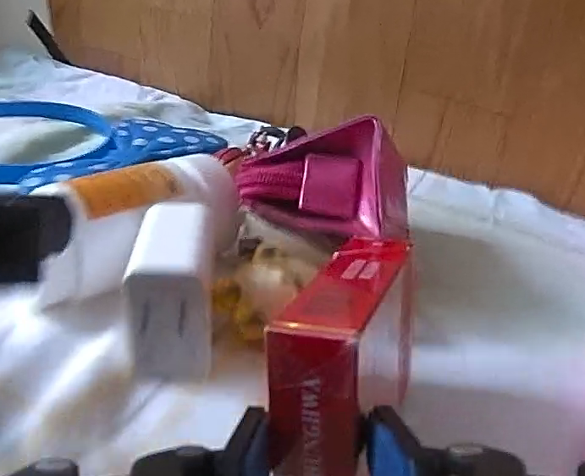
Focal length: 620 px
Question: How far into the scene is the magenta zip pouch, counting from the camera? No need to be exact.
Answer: 270 millimetres

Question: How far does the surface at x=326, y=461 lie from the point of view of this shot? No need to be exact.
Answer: 121 millimetres

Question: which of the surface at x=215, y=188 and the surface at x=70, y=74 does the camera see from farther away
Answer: The surface at x=70, y=74

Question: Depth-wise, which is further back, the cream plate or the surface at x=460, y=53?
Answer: Not found

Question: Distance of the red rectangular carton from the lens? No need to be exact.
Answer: 118 millimetres

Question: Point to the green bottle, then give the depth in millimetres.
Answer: Not visible

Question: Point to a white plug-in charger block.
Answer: x=173, y=300

